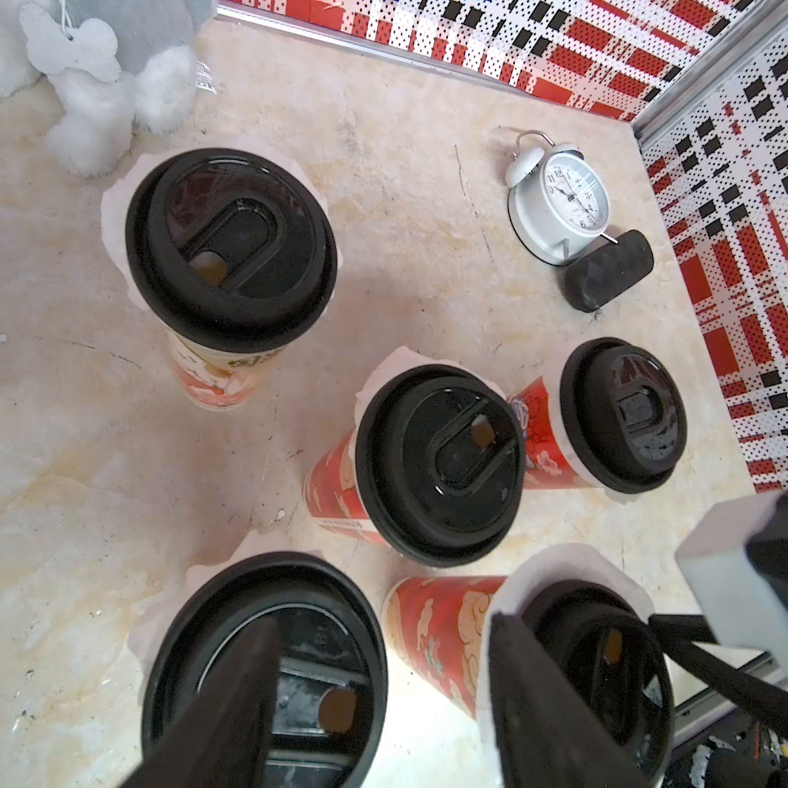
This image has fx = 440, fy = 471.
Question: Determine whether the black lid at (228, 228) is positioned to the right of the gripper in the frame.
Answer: nope

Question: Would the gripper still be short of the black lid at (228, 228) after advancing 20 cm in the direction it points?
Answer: nope

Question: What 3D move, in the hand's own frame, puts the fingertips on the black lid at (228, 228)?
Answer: left by 6.4 cm / up by 6.1 cm / forward by 13.2 cm

